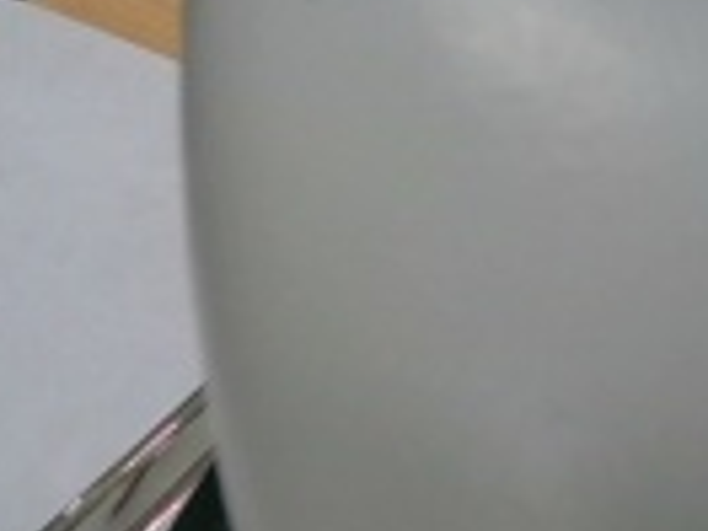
Can you tell how far the surface at <104, 158> is from the camera in inches? Tell me briefly. -> Approximately 15.2 inches.
I want the one farther from the camera, the surface at <18, 238> or the surface at <13, 40>. Tell me briefly. -> The surface at <13, 40> sits farther back.
Tell me the distance between the camera and the surface at <168, 270>. Answer in inches. Tell me briefly. -> Depth: 13.6 inches.
distance the surface at <18, 238> and the surface at <142, 8>
Answer in inches. Tell me briefly. -> That's roughly 5.6 inches.
